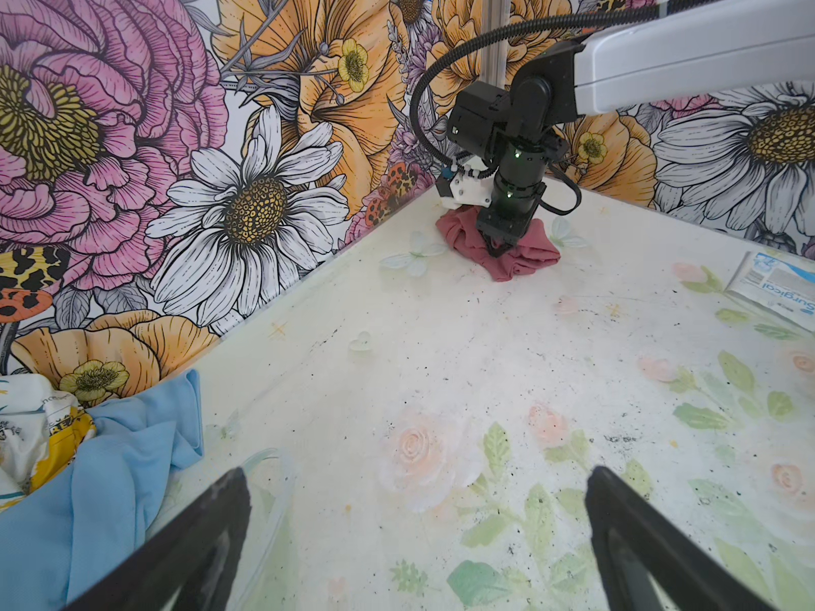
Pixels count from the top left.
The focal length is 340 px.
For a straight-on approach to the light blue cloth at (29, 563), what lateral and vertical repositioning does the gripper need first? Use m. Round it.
0.32 m left and 0.23 m down

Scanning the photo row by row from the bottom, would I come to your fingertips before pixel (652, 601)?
no

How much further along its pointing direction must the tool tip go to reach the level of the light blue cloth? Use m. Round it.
approximately 0.10 m

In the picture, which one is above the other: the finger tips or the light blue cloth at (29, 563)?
the finger tips

